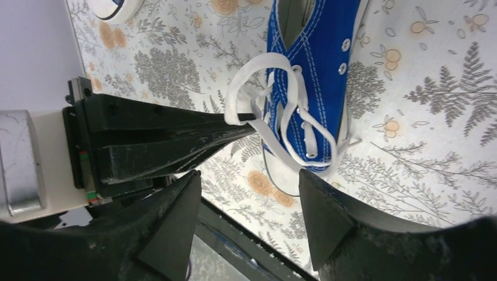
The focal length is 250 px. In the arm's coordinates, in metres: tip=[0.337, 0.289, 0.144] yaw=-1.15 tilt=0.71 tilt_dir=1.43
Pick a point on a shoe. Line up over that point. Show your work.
Shoe: pixel (300, 126)
Spot straight below the gripper: (311, 124)
Error right in the image ≈ -0.008 m
Error up in the image ≈ -0.004 m
Image right, in the arm's axes = (cos(yaw), sin(yaw)) = (cos(-1.15), sin(-1.15)) = (0.408, -0.913)
Image up, in the arm's axes = (-sin(yaw), cos(yaw)) = (0.913, 0.408)
Move = error right × image right + error up × image up = -0.008 × (0.408, -0.913) + (-0.004) × (0.913, 0.408) = (-0.007, 0.006) m
New position = tip + move = (0.337, 0.289) + (-0.007, 0.006) = (0.330, 0.295) m
Length of the move = √((-0.007)² + 0.006²) = 0.009 m
Already lined up (within 0.02 m)? 0.009 < 0.02, so yes
